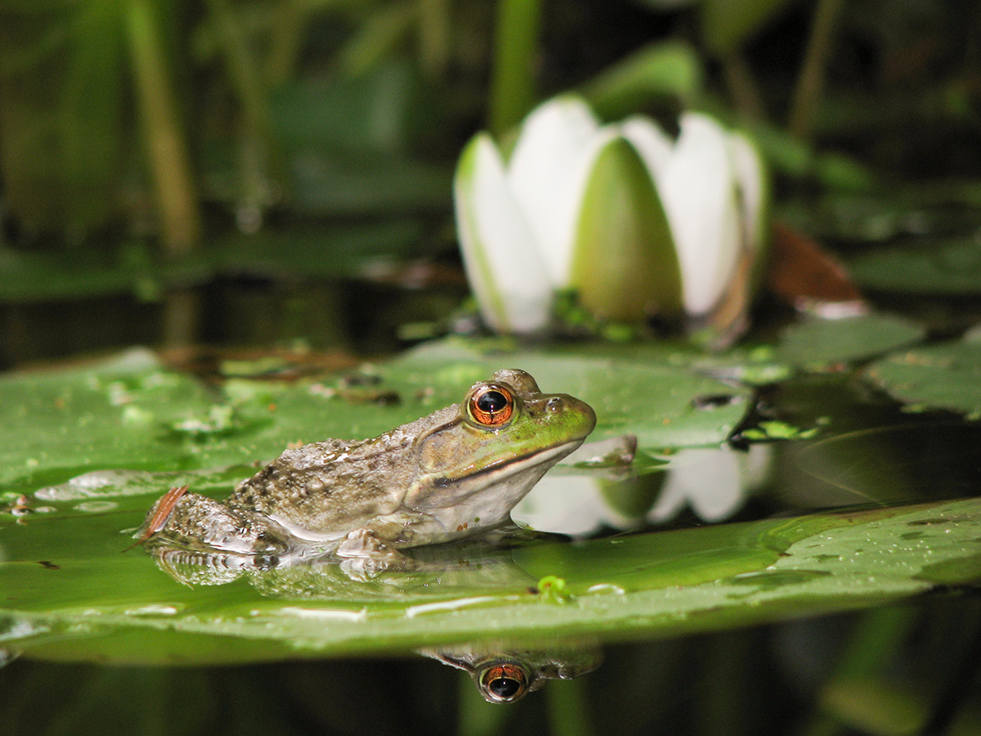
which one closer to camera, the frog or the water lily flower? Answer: frog
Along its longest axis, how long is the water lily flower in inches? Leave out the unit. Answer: 2.7
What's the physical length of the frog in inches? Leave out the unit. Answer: 3.0
